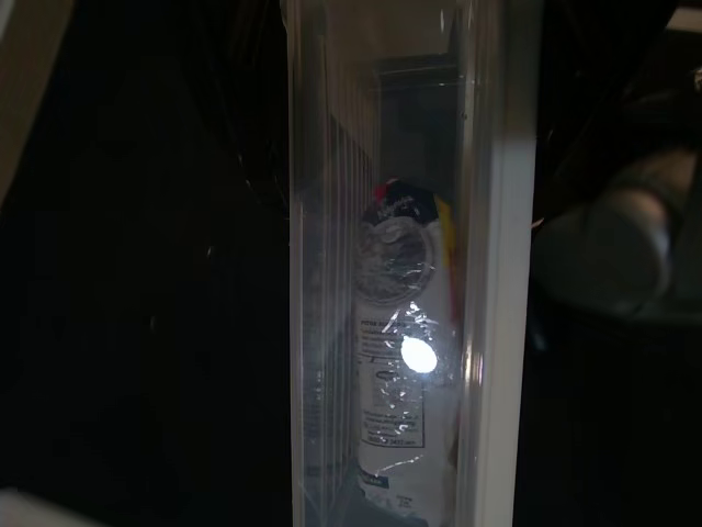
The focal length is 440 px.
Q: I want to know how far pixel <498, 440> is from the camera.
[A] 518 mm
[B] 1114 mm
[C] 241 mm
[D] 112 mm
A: D
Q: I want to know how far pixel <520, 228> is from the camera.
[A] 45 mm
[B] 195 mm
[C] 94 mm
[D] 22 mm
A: C
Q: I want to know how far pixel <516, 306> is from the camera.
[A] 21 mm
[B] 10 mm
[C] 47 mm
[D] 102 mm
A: D
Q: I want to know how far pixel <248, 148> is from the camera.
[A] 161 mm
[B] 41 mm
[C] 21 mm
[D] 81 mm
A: D
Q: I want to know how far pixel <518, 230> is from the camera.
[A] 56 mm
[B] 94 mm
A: B
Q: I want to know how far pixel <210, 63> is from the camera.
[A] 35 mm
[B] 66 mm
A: B
